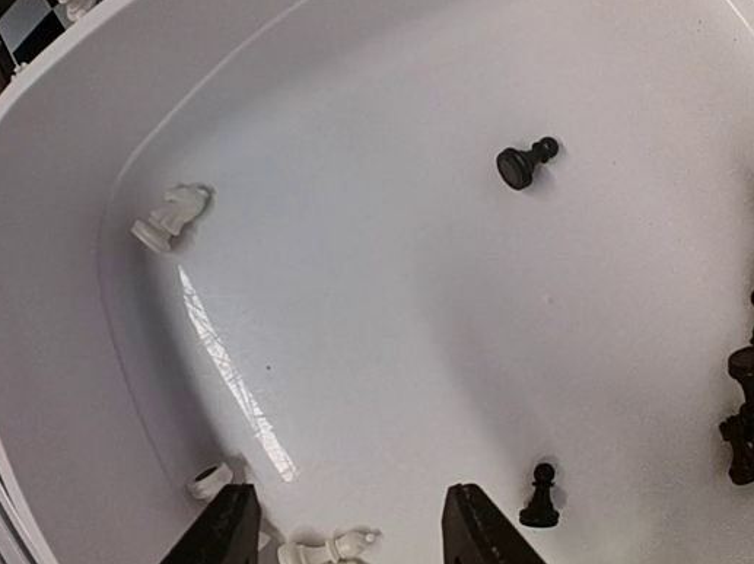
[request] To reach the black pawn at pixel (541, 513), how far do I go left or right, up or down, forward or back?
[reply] 72 mm to the right, 66 mm down, 41 mm forward
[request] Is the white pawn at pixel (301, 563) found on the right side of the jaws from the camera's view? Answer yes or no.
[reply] No
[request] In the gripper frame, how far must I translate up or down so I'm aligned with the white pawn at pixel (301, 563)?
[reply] 94 mm down
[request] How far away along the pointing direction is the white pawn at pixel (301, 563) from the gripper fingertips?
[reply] 40 mm
